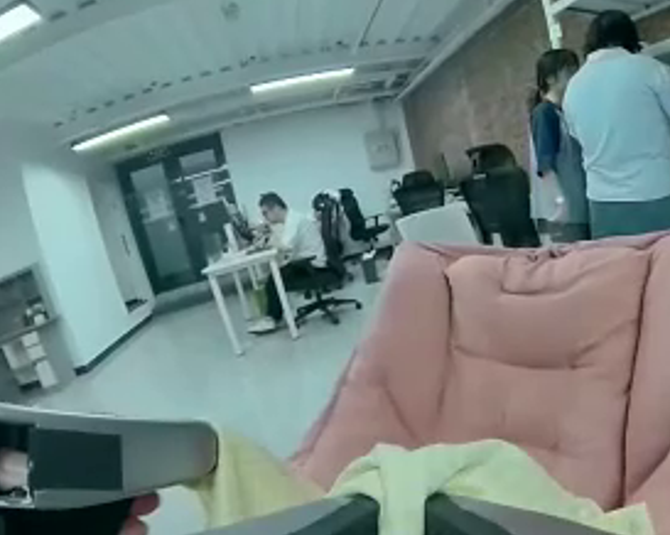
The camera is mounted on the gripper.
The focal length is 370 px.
closer to camera (the spot at pixel (x=128, y=222) vs the seat seen at (x=570, y=364)):
seat seen at (x=570, y=364)
farther object (the spot at pixel (x=597, y=494) | the spot at pixel (x=592, y=276)):
spot at pixel (x=592, y=276)
the spot at pixel (x=72, y=185) range from camera (m):
4.30
excess range of the spot at pixel (x=425, y=128) relative to the spot at pixel (x=227, y=420) (m):
3.07
the spot at pixel (x=376, y=126) range from camera (m):
5.03
